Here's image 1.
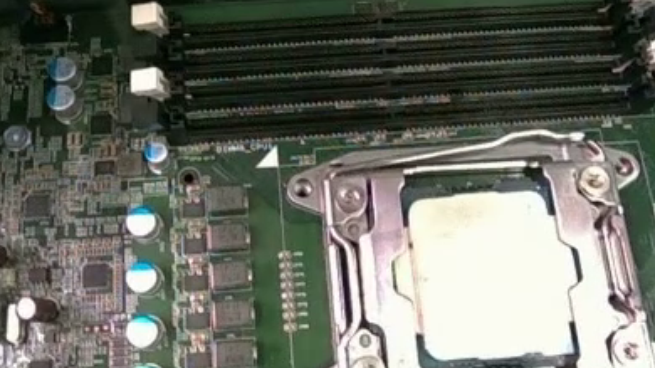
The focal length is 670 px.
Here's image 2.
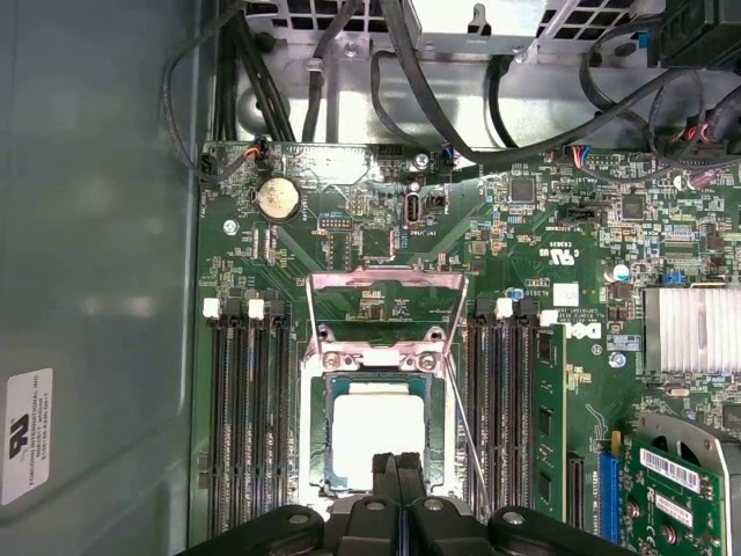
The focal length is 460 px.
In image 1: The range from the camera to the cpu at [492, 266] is eighteen centimetres.
